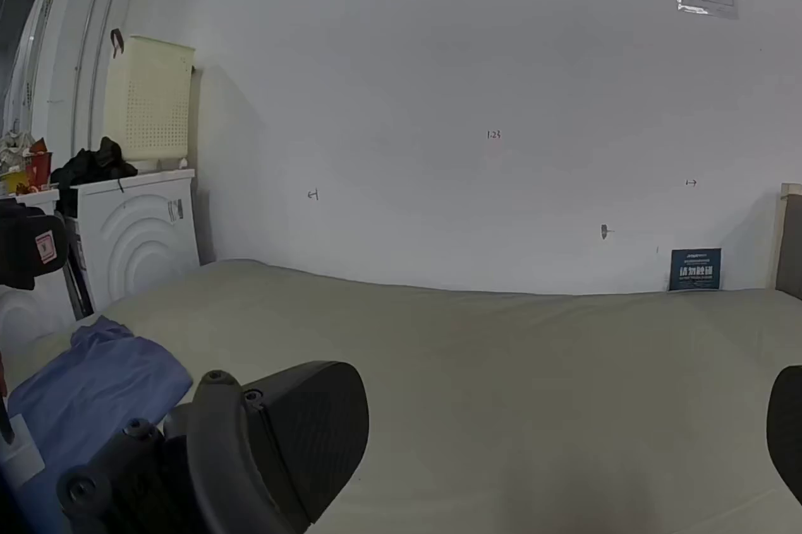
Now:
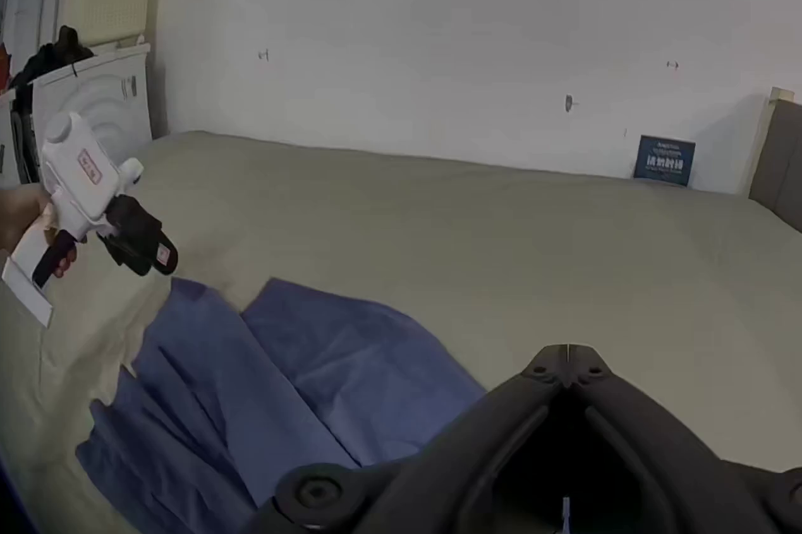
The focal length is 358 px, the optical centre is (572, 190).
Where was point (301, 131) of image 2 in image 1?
[355, 268]
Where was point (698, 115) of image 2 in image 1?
[720, 222]
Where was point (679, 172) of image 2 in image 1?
[710, 277]
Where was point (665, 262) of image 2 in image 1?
[711, 366]
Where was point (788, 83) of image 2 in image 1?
[795, 178]
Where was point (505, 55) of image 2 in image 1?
[543, 195]
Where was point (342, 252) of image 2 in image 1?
[432, 389]
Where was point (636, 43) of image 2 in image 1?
[656, 169]
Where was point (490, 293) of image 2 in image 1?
[573, 414]
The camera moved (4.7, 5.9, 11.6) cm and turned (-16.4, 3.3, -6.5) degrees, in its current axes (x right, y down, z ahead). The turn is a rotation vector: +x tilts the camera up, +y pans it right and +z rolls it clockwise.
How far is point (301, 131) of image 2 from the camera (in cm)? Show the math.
Same point in image 1: (355, 268)
Lens distortion: too large to triangulate
Estimated depth ~ 89.1 cm
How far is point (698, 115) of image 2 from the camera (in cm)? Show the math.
Same point in image 1: (720, 222)
Lens distortion: too large to triangulate
Estimated depth ~ 100.4 cm
